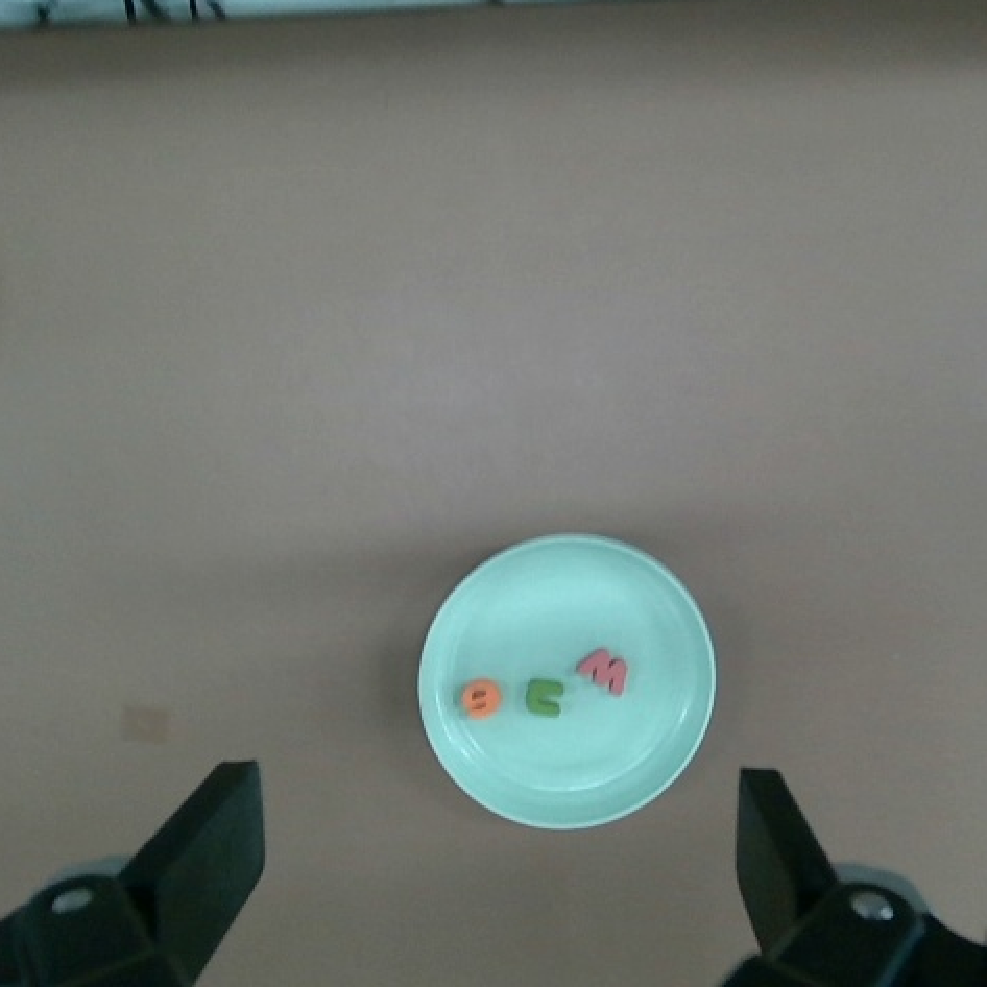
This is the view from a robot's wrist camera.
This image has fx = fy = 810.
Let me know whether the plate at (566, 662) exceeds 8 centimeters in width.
Yep
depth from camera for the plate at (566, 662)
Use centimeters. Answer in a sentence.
In this image, the depth of the plate at (566, 662) is roughly 56.0 centimeters.
